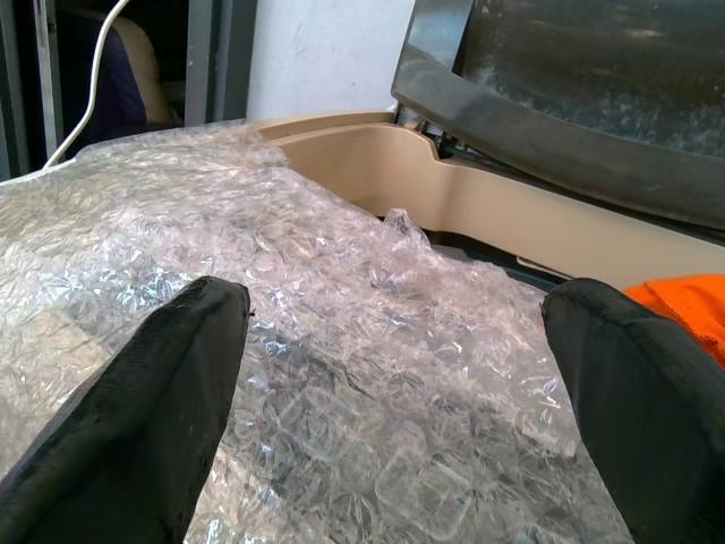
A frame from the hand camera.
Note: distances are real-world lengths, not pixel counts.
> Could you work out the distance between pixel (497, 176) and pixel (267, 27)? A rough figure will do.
About 495 millimetres
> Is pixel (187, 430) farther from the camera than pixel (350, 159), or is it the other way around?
Pixel (350, 159)
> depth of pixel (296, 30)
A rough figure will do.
About 703 millimetres
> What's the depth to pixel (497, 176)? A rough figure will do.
About 436 millimetres
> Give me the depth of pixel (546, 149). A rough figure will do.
About 405 millimetres
